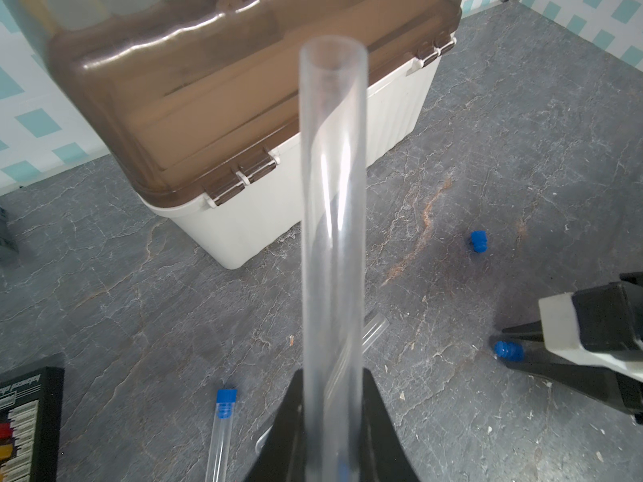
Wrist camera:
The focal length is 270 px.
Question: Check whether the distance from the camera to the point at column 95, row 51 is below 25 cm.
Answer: Yep.

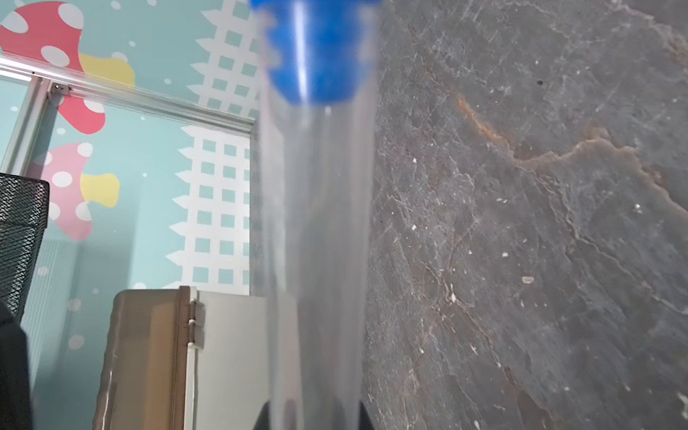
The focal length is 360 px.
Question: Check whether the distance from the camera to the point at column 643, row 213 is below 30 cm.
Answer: Yep.

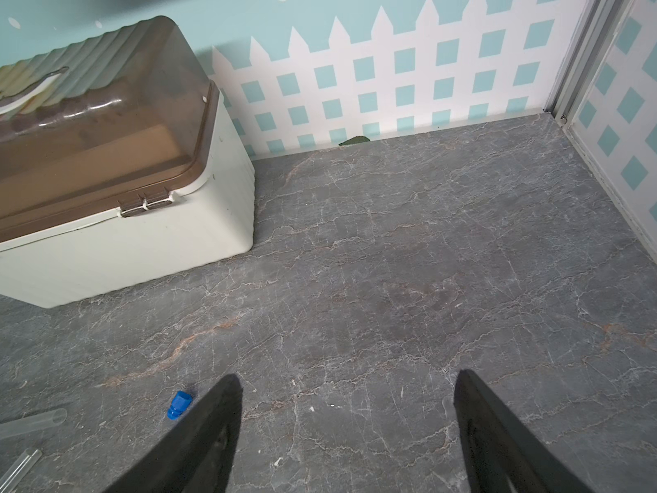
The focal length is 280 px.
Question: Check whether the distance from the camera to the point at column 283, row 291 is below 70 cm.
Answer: Yep.

